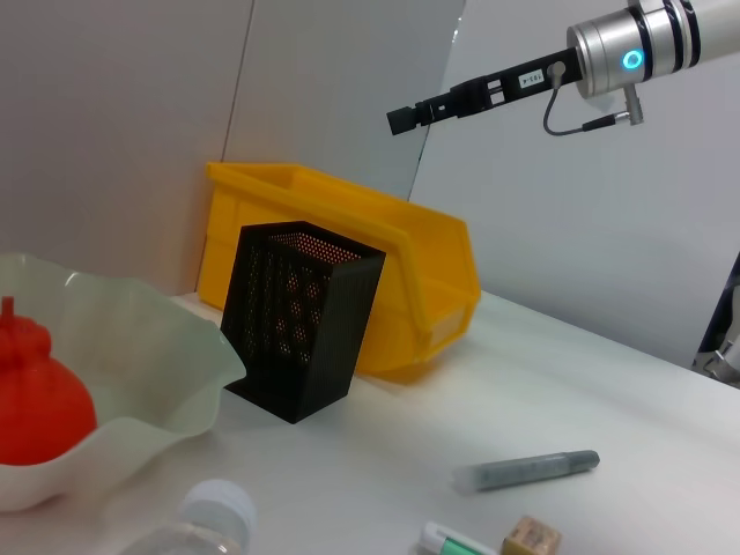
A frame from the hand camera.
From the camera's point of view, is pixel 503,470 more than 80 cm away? no
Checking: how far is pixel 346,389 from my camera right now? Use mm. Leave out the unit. 502
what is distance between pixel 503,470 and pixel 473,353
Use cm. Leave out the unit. 24
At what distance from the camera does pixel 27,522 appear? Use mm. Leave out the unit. 308
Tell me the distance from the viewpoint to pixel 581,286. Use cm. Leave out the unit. 91
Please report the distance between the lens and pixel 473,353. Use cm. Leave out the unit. 68
